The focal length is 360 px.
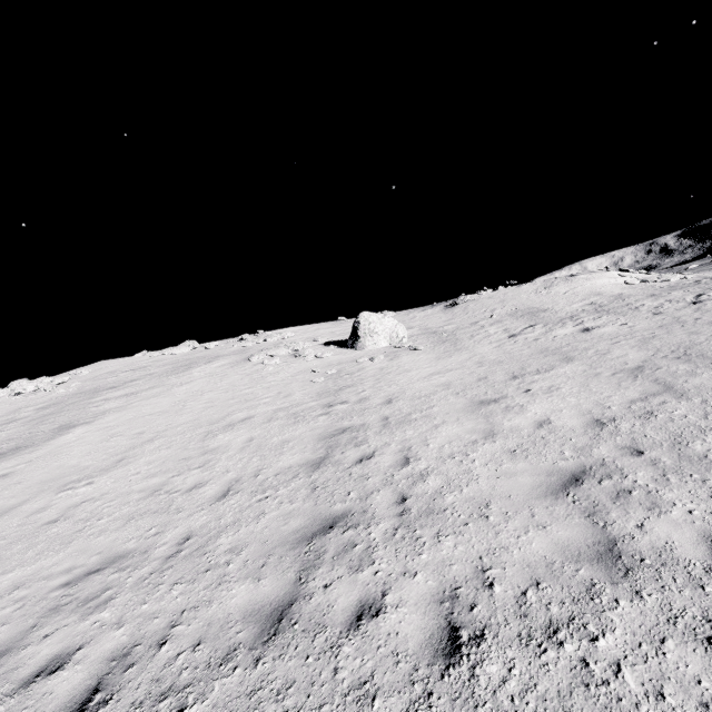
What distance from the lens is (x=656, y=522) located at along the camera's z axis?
4539 millimetres

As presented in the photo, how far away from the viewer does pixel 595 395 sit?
883cm

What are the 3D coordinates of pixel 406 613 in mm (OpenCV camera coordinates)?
(584, 2973, 4109)

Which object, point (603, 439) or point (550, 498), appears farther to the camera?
point (603, 439)

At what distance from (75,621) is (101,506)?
387cm

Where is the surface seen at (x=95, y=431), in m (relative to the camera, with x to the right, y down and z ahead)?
(-10.37, 2.99, 14.16)

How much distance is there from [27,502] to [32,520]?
1382 mm

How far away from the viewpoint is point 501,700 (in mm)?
3053

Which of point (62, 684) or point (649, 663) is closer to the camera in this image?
point (649, 663)

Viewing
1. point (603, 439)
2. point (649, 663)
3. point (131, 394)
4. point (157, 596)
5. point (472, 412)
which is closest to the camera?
point (649, 663)

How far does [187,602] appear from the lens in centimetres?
509

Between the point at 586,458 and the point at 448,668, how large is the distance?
14.7 ft

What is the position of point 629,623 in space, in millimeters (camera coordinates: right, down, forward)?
(2619, 2566, 3414)

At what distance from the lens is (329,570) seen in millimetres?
5105

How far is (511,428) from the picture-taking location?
819cm

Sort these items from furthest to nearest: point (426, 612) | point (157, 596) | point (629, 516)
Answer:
point (157, 596) → point (629, 516) → point (426, 612)

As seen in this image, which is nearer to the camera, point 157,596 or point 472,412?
point 157,596

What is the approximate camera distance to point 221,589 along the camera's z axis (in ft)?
17.1

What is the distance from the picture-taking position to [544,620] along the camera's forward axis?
364 centimetres

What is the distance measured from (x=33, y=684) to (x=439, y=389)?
10669 millimetres

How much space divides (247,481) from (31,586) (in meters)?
3.96

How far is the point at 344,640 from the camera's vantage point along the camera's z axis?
13.0 feet

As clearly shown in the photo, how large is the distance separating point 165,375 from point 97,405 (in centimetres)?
442
